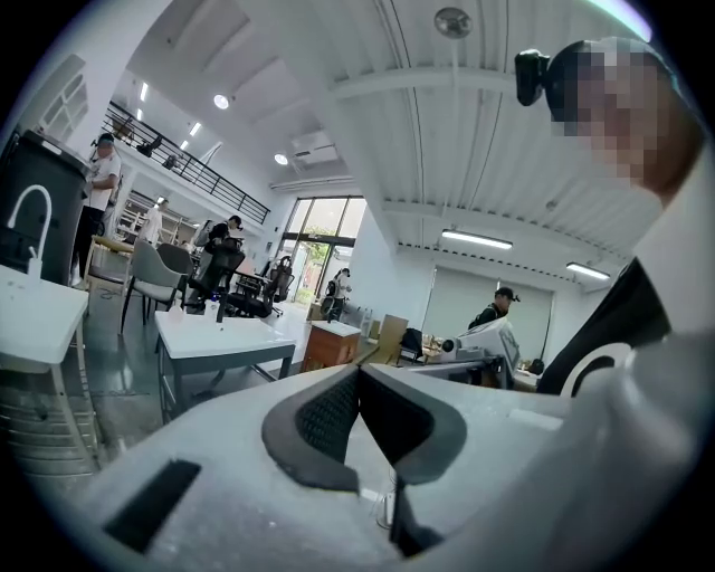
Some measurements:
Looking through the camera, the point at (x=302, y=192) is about 6.72 metres away.
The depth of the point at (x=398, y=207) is 2.69 metres.
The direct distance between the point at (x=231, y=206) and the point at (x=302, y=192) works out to 2.97 metres.
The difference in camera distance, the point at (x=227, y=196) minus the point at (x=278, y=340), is 4.04 metres.
